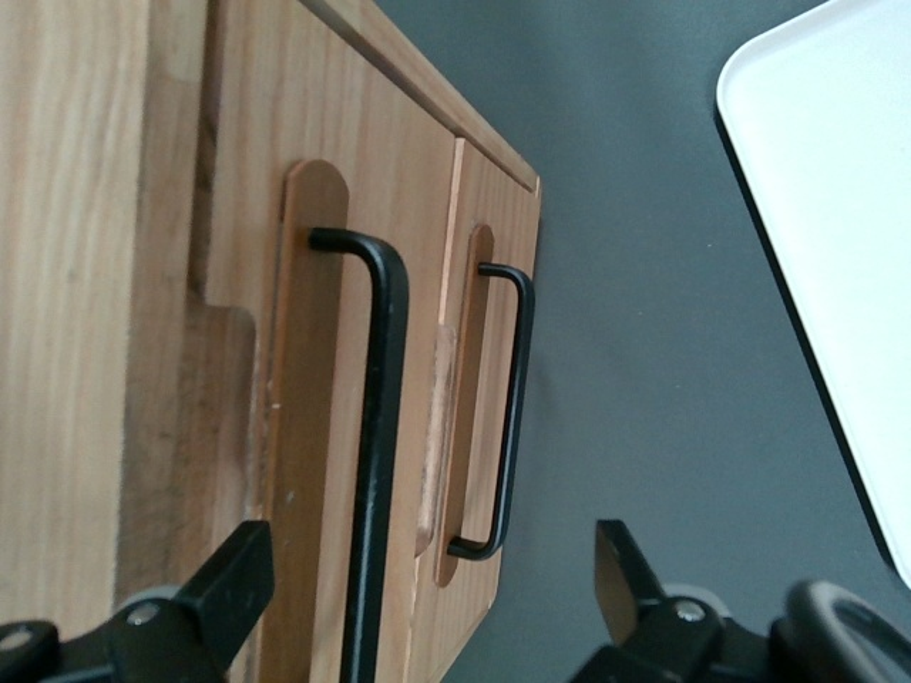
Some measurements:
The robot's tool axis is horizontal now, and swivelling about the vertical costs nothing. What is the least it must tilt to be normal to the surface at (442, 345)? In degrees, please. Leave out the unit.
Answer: 4
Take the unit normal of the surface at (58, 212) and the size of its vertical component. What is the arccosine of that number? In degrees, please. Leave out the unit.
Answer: 2
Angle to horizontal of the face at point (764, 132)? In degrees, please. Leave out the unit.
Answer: 0
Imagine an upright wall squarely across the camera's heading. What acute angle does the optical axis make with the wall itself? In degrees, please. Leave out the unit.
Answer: 24
